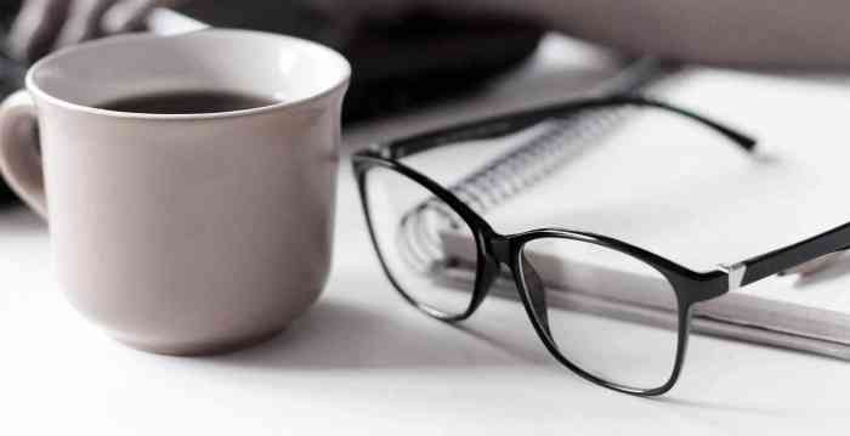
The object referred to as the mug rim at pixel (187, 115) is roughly 9 cm long.
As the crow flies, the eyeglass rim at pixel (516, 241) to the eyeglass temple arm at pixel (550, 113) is 13 cm.
